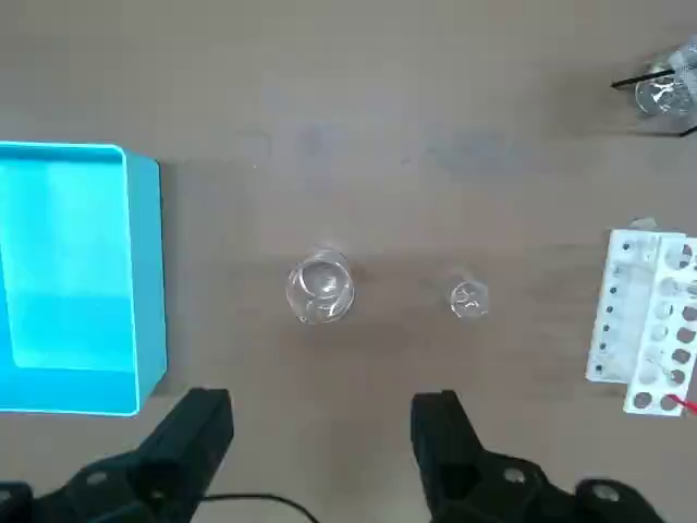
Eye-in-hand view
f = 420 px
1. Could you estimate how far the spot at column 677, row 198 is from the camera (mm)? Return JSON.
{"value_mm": 568}
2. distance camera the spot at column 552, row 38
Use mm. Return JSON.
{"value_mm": 530}
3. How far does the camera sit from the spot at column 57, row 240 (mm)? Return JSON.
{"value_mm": 574}
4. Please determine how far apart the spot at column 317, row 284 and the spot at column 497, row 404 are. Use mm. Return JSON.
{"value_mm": 320}
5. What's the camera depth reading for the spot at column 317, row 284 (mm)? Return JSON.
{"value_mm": 584}
